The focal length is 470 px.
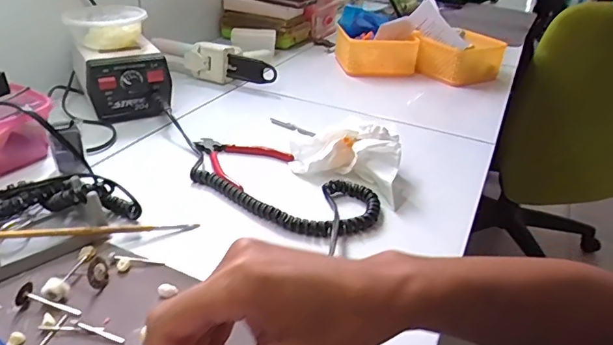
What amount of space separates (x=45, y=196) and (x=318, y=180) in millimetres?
267

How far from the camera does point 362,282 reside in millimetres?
246

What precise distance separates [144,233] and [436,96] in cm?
60.2

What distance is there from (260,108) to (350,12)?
0.917 feet

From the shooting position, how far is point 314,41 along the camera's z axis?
1.018m

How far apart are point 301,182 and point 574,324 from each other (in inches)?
11.64

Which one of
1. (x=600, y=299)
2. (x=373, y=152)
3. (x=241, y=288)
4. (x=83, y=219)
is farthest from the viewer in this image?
(x=373, y=152)

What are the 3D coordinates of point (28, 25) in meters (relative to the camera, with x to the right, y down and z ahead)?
(-0.371, -0.197, 0.635)

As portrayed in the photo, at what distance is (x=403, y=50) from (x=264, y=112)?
10.35 inches

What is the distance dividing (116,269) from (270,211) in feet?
0.473

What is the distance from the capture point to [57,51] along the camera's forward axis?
65.5 cm

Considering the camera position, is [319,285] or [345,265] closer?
[319,285]

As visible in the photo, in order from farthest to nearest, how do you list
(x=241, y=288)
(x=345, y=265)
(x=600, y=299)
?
1. (x=600, y=299)
2. (x=345, y=265)
3. (x=241, y=288)

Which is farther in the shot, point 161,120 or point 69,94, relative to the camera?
point 69,94

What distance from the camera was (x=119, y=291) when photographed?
0.365m

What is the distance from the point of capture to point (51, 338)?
12.68 inches

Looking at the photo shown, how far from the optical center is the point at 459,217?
799 millimetres

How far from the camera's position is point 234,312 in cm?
22.2

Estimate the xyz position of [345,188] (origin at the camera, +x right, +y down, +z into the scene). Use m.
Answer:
(0.041, 0.017, 0.497)

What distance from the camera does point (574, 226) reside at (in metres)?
1.683

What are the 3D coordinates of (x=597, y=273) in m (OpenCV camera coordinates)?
(0.208, 0.072, 0.339)

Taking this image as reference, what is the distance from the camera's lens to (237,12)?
0.968 metres

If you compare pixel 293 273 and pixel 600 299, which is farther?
pixel 600 299
